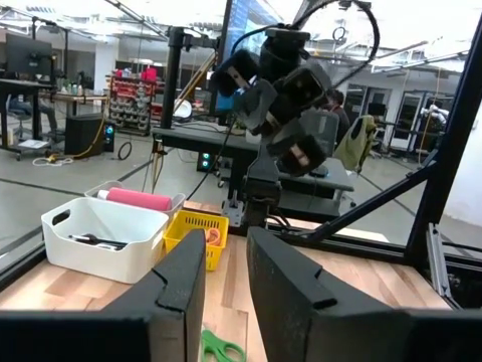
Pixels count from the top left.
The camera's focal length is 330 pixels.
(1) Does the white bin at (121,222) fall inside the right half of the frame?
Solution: no
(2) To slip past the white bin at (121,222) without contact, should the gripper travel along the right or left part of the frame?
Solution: right
